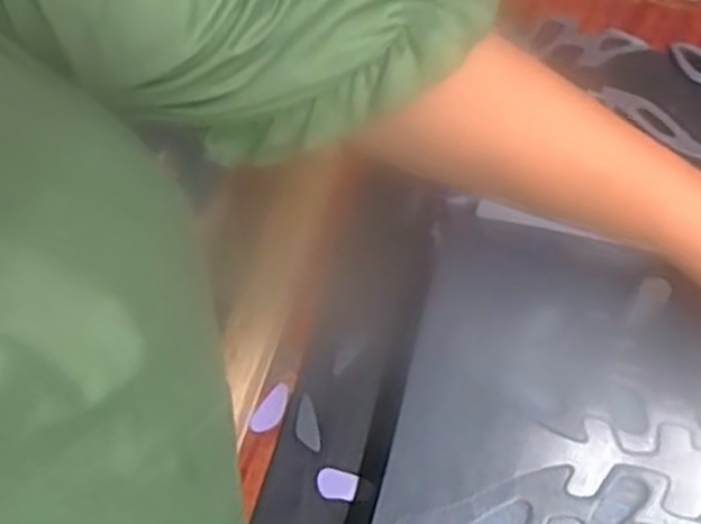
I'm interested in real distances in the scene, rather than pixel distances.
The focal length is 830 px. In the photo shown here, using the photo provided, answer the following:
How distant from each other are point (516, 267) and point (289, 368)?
14.8cm

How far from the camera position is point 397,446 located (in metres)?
0.441

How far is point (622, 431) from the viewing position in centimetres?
43.2

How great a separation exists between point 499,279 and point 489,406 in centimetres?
7.5

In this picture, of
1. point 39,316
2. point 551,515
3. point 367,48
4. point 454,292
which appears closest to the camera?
point 39,316

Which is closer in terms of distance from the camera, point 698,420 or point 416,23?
point 416,23

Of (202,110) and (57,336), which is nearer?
(57,336)

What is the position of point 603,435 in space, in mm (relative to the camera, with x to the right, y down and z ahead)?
(132, 91, 432)

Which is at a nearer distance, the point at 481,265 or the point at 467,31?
the point at 467,31

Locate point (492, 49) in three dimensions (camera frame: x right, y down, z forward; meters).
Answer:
(0.059, -0.088, 0.341)

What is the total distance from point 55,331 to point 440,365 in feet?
0.764

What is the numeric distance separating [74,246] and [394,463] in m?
0.222

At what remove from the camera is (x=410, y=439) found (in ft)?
1.449

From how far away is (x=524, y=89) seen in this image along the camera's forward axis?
1.142 ft

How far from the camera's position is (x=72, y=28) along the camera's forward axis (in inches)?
11.09

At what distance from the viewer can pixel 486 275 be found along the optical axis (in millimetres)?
475

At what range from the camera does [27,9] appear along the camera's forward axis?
0.269 metres

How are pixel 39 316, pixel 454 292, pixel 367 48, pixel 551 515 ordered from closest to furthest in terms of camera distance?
pixel 39 316 < pixel 367 48 < pixel 551 515 < pixel 454 292

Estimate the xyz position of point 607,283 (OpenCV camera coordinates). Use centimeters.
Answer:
(14.6, 1.2, 47.1)

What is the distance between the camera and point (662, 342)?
1.483 ft

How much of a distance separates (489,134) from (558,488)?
0.191m

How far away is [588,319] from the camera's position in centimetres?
46.0
